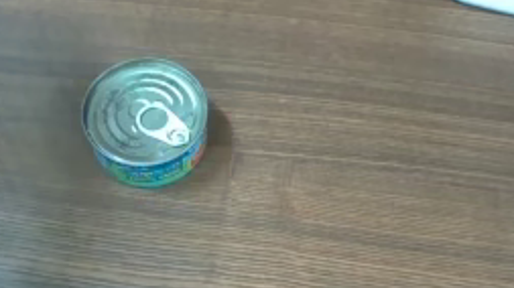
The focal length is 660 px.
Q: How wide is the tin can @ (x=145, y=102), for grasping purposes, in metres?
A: 0.073 m.
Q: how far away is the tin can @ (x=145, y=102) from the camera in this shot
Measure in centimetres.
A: 40.0 cm.
